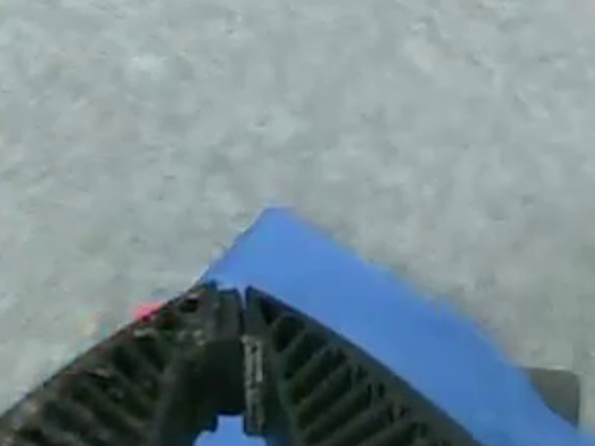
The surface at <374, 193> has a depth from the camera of forty-one centimetres.
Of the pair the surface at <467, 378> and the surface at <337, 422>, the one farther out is the surface at <467, 378>.
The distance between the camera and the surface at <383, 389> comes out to eleven centimetres.
